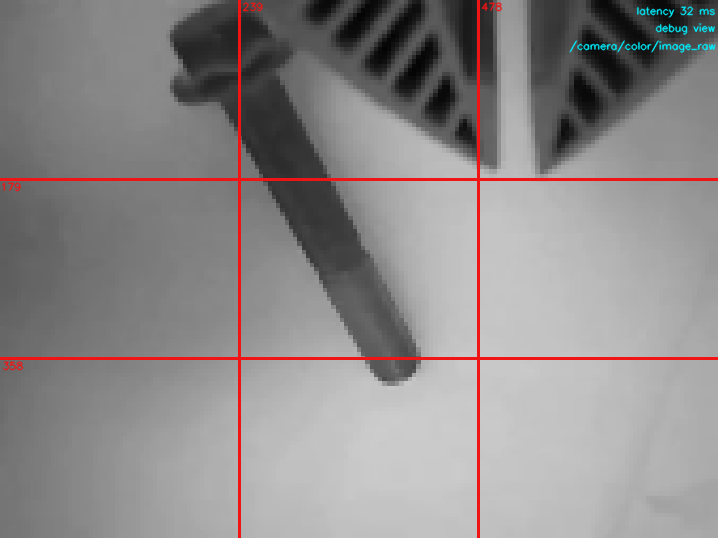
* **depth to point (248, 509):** 7 inches.
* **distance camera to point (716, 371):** 7 inches.
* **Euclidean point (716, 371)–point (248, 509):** 7 inches.
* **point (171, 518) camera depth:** 7 inches.
